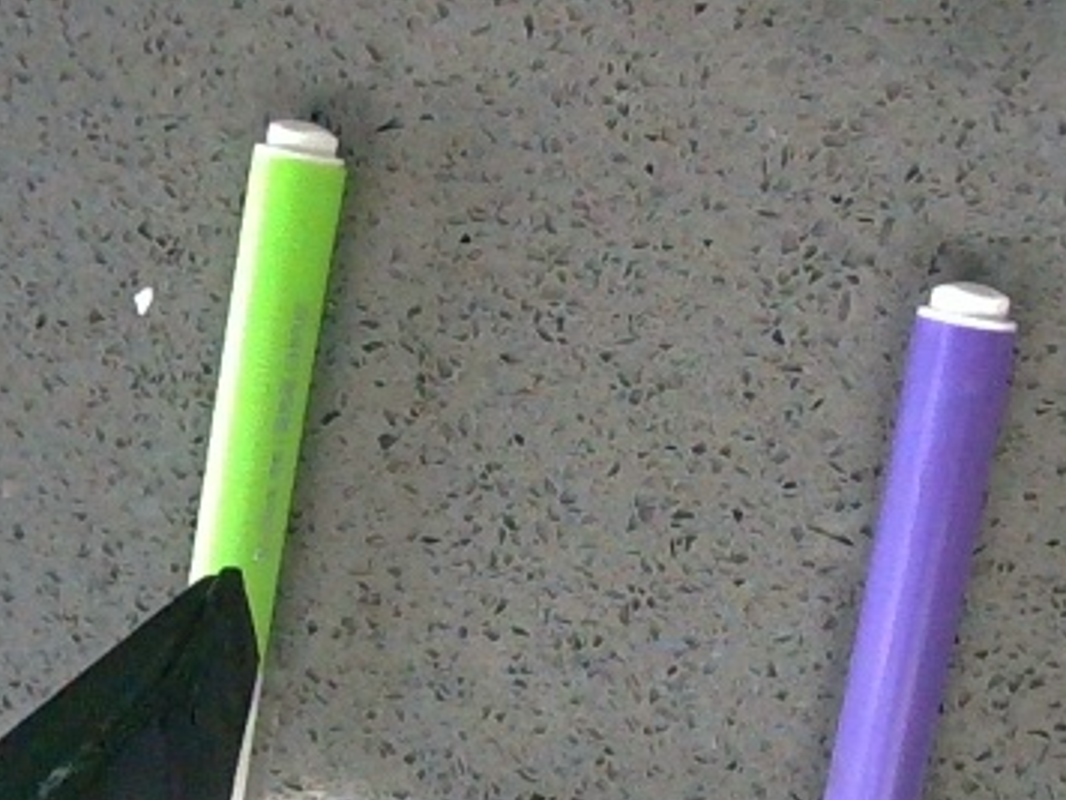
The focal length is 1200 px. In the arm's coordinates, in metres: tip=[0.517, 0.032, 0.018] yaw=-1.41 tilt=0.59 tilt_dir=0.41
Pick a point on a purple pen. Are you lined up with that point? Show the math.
Purple pen: at (911, 657)
Going straight down, the gripper lands at: (741, 517)
Error right in the picture ≈ 0.027 m
Error up in the picture ≈ -0.021 m
Picture right, in the arm's axes = (cos(yaw), sin(yaw)) = (cos(-1.41), sin(-1.41)) = (0.160, -0.987)
Picture up, in the arm's axes = (-sin(yaw), cos(yaw)) = (0.987, 0.160)
Move = error right × picture right + error up × picture up = 0.027 × (0.160, -0.987) + (-0.021) × (0.987, 0.160) = (-0.016, -0.030) m
Goal = tip + move = (0.517, 0.032) + (-0.016, -0.030) = (0.501, 0.002) m
Length of the move = √((-0.016)² + (-0.030)²) = 0.034 m
Lined up (within 0.02 m)? 0.034 ≥ 0.02, so no
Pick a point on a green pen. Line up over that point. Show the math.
Green pen: at (267, 402)
Going straight down, the gripper lands at: (741, 517)
Error right in the picture ≈ -0.078 m
Error up in the picture ≈ 0.017 m
Picture right, in the arm's axes = (cos(yaw), sin(yaw)) = (cos(-1.41), sin(-1.41)) = (0.160, -0.987)
Picture up, in the arm's axes = (-sin(yaw), cos(yaw)) = (0.987, 0.160)
Move = error right × picture right + error up × picture up = -0.078 × (0.160, -0.987) + 0.017 × (0.987, 0.160) = (0.004, 0.080) m
Goal = tip + move = (0.517, 0.032) + (0.004, 0.080) = (0.521, 0.112) m
Length of the move = √(0.004² + 0.080²) = 0.080 m
Lined up already (within 0.02 m)? 0.080 ≥ 0.02, so no
